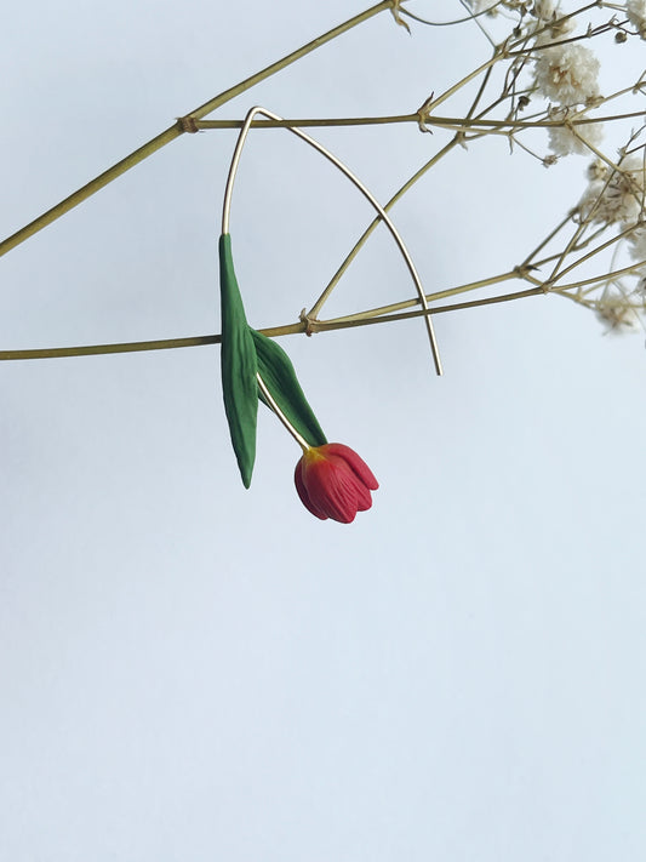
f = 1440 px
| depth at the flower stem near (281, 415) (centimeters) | 19 |
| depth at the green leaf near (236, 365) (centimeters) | 18 |
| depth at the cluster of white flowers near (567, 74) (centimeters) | 20 |
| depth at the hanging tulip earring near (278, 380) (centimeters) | 19 |
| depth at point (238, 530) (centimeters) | 26 |
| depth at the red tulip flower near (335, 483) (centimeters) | 19 |
